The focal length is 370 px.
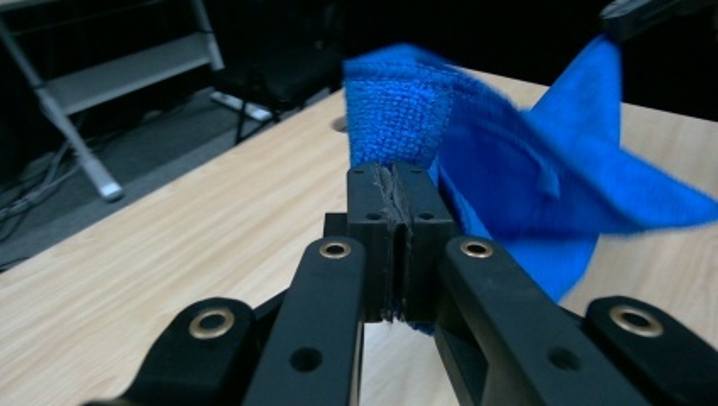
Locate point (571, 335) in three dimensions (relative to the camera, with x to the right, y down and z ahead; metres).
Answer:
(0.031, 0.020, 0.053)

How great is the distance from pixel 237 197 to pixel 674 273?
40.3cm

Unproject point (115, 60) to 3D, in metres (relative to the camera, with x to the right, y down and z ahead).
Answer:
(-1.085, -0.641, 1.634)

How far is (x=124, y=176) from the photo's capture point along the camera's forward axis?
160.8 centimetres

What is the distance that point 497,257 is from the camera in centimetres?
7.2

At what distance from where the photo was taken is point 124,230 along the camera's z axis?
37.2 cm

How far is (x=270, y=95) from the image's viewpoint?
1158 mm

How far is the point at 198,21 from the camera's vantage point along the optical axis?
182.6cm

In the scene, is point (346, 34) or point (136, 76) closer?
point (346, 34)

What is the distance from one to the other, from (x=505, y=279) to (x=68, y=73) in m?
2.129

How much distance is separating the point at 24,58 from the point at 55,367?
1.642m

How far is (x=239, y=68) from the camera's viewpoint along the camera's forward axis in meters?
1.276

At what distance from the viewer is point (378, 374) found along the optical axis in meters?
0.244

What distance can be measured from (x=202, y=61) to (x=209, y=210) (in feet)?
5.904

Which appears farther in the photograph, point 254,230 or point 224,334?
point 254,230

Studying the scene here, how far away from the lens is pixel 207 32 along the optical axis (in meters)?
1.839

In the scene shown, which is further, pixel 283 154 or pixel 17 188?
pixel 17 188
